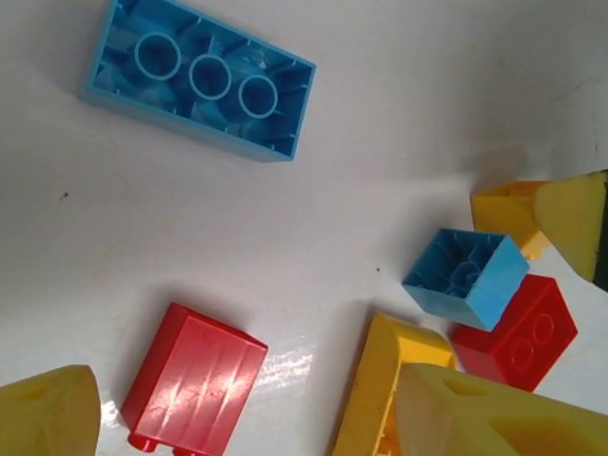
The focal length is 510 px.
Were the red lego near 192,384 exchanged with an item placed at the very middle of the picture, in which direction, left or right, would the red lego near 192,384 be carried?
right
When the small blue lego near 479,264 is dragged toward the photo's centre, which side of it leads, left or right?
left
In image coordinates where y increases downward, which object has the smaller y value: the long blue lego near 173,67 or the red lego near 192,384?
the long blue lego
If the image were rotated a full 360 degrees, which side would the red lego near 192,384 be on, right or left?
left
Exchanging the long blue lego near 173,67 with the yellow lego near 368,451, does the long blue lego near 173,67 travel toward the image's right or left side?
right
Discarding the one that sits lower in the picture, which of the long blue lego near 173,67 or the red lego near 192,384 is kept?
the long blue lego
